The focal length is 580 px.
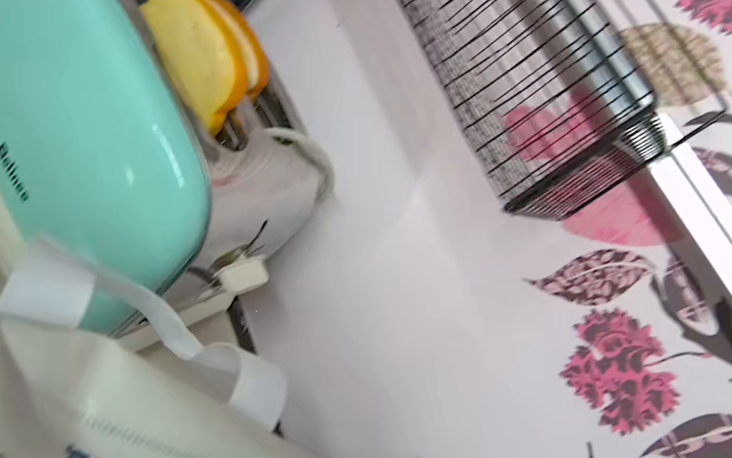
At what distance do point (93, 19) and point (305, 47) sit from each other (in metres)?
0.249

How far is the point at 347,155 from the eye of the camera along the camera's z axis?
1.891ft

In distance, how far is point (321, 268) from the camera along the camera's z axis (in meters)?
0.595

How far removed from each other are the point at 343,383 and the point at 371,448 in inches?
2.41

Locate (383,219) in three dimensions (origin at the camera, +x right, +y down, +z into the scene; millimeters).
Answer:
(17, -11, 554)

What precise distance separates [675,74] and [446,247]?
0.746 feet

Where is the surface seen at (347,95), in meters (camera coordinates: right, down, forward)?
(-0.018, -0.127, 0.575)

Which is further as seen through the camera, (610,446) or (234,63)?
(610,446)

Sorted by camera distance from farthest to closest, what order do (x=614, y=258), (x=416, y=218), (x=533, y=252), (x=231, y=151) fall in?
(x=416, y=218) > (x=533, y=252) > (x=614, y=258) > (x=231, y=151)

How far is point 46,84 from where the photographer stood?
0.409 m

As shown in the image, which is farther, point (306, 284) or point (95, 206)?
point (306, 284)

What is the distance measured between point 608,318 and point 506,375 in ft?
0.318

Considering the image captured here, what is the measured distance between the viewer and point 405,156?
53.9cm

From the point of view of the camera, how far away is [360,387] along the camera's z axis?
0.570m

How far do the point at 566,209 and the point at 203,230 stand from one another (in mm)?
248

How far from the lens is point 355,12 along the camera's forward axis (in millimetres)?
566

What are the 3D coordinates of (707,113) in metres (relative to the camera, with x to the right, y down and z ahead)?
(0.244, -0.078, 0.392)

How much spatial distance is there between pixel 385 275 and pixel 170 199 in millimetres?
231

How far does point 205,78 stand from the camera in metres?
0.415

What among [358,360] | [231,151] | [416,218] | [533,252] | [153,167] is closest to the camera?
[153,167]

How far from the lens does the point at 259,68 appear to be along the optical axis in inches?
18.30

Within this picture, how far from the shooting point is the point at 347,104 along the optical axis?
0.575 m

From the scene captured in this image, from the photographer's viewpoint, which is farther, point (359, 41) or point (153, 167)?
point (359, 41)
